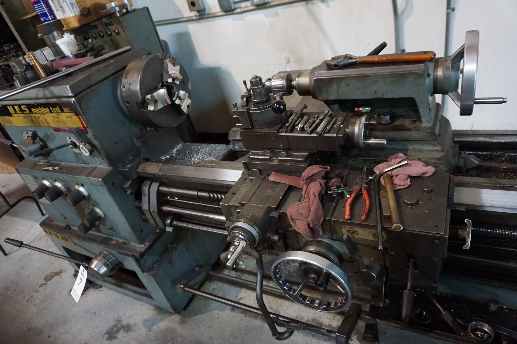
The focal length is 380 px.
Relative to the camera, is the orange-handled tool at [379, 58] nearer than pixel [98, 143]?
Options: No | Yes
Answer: Yes
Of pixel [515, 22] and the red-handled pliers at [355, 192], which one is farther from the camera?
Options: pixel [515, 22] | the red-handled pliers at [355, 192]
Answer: pixel [515, 22]
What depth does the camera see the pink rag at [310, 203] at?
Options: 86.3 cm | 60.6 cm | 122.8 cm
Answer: 122.8 cm
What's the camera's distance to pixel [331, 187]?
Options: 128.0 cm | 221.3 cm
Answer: 128.0 cm
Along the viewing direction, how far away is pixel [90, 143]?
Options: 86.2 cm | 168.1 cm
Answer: 168.1 cm
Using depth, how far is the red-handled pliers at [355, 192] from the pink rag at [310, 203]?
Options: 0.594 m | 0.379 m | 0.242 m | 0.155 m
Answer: 0.155 m
